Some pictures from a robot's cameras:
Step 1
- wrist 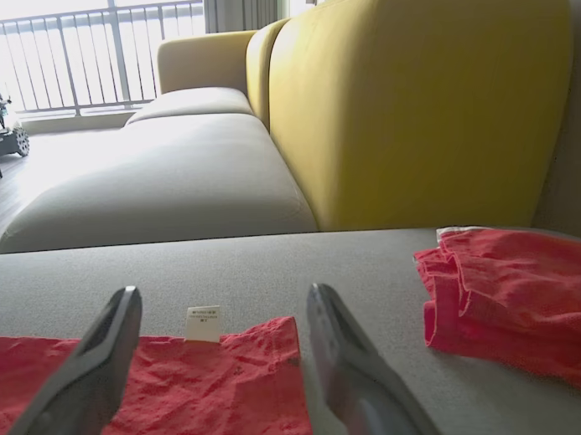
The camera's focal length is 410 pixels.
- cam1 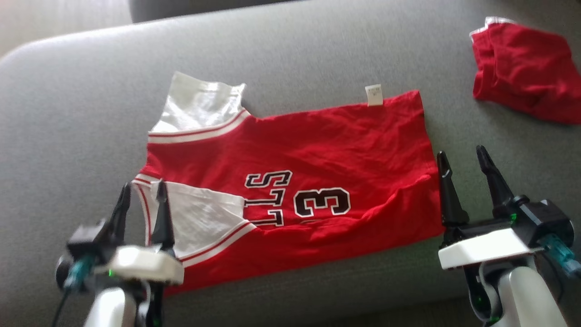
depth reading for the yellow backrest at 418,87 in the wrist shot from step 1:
23.7 in
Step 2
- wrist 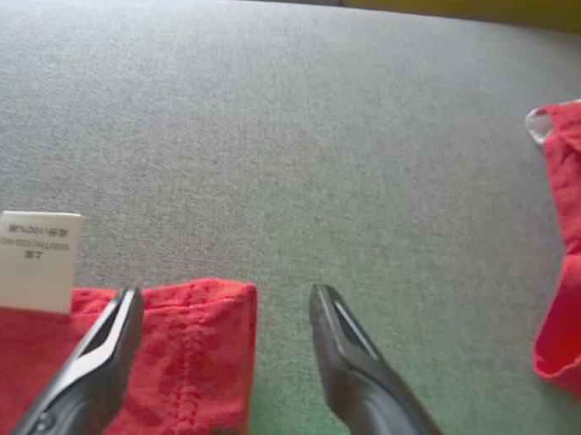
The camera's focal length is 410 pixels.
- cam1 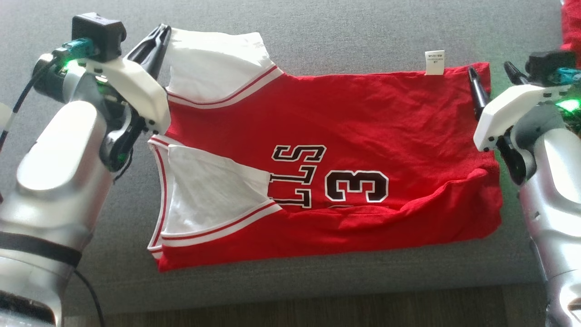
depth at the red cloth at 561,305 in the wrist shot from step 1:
12.1 in
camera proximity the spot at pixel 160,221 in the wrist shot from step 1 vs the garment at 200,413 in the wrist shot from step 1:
the garment at 200,413 in the wrist shot from step 1
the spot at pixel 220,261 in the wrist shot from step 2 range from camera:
5.7 in
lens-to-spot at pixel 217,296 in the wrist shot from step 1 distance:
14.4 in
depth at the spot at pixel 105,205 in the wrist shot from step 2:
5.8 in
